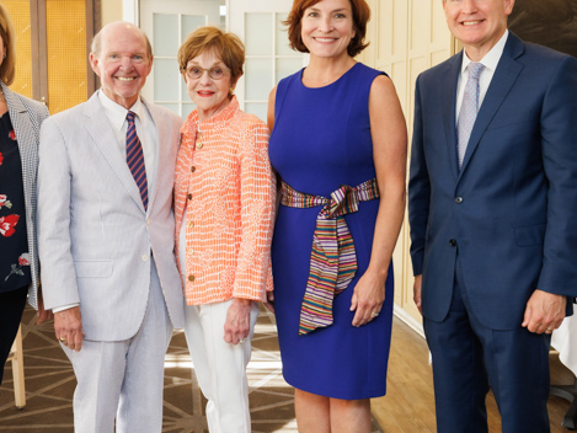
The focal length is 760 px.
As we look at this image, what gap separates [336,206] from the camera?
2.12 m

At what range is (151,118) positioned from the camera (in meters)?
2.26

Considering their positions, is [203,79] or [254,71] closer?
[203,79]

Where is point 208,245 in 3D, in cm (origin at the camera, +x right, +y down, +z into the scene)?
(-23, 8, 216)

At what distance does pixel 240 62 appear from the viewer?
2.25 meters

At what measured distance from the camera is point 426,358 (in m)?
4.64

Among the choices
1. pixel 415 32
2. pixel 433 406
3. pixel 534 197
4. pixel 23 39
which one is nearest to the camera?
pixel 534 197

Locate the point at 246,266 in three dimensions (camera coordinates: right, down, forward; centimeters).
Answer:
(-12, 14, 212)

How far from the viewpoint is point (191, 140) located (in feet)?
7.38

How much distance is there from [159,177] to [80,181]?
0.75ft

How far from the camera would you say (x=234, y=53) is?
2.20 meters

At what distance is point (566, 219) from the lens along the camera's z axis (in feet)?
6.60

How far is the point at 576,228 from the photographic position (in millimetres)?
2010

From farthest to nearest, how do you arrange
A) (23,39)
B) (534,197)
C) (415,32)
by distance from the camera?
(23,39)
(415,32)
(534,197)

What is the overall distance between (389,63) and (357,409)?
425 centimetres

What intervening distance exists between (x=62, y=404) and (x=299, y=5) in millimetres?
2417

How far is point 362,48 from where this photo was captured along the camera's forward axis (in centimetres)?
224

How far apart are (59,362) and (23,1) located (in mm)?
3845

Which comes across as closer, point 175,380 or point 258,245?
point 258,245

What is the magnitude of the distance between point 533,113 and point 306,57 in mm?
5488

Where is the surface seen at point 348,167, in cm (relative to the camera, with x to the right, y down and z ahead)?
(16, -13, 213)

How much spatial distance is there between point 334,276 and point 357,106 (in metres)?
0.47

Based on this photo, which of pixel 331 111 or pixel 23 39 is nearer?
pixel 331 111
